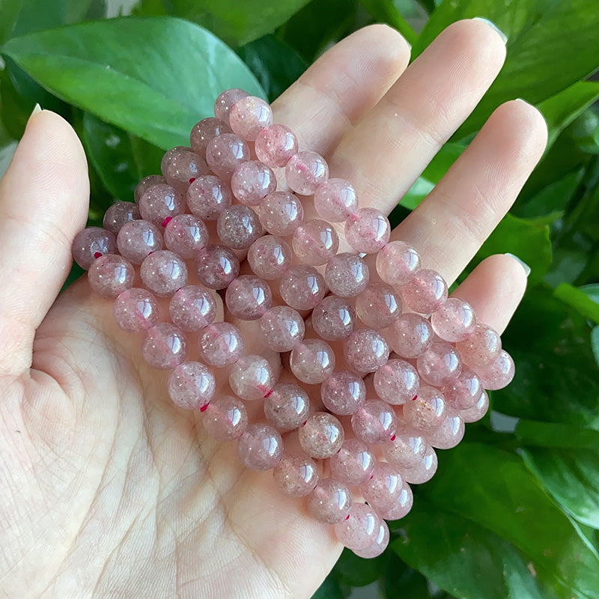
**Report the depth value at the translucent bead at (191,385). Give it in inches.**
Its depth is about 7.4in.

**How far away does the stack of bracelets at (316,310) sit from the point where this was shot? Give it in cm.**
I'd estimate 19.4cm.

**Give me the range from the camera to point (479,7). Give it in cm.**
Roughly 21.2cm.

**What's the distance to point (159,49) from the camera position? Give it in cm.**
Roughly 20.0cm.

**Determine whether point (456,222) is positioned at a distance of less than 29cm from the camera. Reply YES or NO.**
YES

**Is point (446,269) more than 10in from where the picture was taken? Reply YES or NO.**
NO

